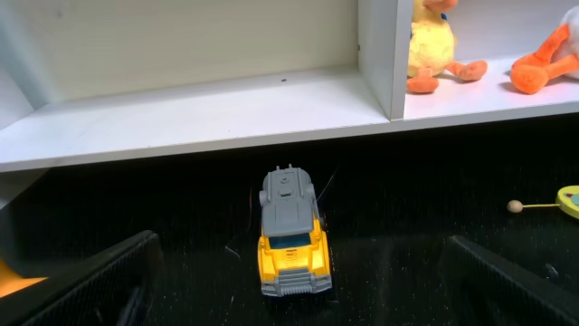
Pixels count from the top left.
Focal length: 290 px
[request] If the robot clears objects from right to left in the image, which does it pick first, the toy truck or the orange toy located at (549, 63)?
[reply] the orange toy
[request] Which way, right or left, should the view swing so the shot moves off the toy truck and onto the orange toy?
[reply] right
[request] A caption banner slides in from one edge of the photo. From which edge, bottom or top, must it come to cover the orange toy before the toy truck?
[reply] top
